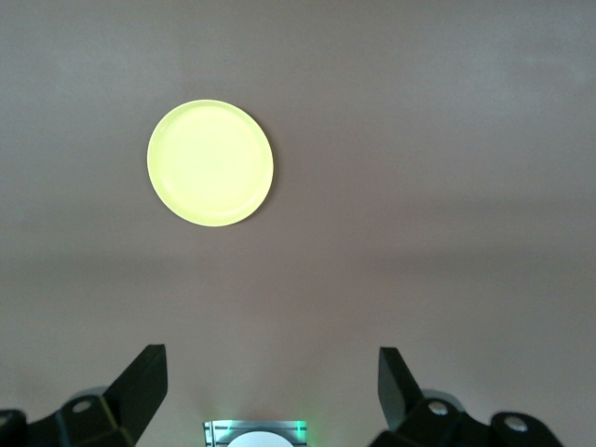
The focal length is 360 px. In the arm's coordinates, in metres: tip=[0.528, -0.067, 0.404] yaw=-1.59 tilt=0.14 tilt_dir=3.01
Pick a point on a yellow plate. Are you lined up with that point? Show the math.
Yellow plate: pixel (209, 158)
Going straight down, the gripper lands at: (294, 197)
Gap right in the picture ≈ -0.126 m
Gap up in the picture ≈ 0.062 m
Picture right, in the arm's axes = (cos(yaw), sin(yaw)) = (cos(-1.59), sin(-1.59)) = (-0.019, -1.000)
Picture up, in the arm's axes = (-sin(yaw), cos(yaw)) = (1.000, -0.019)
Move = gap right · picture right + gap up · picture up = -0.126 · (-0.019, -1.000) + 0.062 · (1.000, -0.019) = (0.064, 0.125) m
Target = tip + move = (0.528, -0.067) + (0.064, 0.125) = (0.592, 0.058) m
Distance to move = √(0.064² + 0.125²) = 0.140 m
Lined up (within 0.02 m)? 0.140 ≥ 0.02, so no
